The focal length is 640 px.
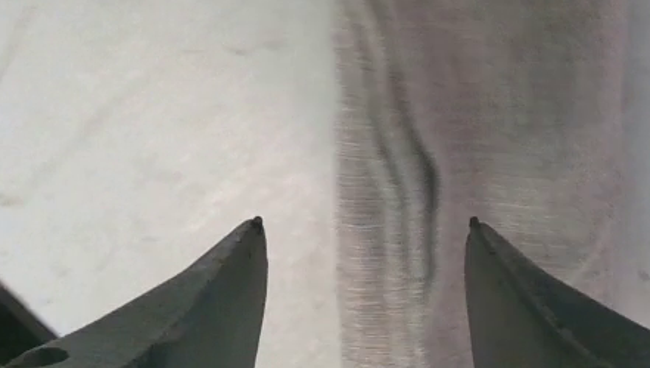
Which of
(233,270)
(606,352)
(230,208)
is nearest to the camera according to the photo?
(606,352)

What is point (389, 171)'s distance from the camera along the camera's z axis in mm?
192

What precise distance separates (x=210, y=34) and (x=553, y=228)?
120 mm

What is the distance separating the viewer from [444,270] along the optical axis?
7.89 inches

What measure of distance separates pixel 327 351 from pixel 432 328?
38 mm

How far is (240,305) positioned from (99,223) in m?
0.103

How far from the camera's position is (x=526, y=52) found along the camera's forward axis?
0.179 meters

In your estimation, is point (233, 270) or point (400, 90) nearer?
point (233, 270)

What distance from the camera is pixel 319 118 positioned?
192mm

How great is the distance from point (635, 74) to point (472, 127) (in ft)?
0.169

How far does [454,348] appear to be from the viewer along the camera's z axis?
208 millimetres

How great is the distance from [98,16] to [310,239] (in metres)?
0.092

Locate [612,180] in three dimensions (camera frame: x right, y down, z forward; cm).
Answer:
(8.9, -0.1, 19.1)

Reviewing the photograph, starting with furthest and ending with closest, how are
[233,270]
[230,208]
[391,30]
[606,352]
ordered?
[230,208] > [391,30] > [233,270] > [606,352]

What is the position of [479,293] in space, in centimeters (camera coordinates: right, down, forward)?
(3.2, 2.3, 13.0)

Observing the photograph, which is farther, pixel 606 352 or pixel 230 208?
pixel 230 208

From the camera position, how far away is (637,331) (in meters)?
0.084

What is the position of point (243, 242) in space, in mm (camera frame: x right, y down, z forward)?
(-16, 12, 130)

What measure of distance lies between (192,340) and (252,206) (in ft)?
0.375

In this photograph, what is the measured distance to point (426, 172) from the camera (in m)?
0.191

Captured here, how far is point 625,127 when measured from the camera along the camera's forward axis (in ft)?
0.616

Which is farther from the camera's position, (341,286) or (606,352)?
(341,286)

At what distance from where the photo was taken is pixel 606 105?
18.2 centimetres
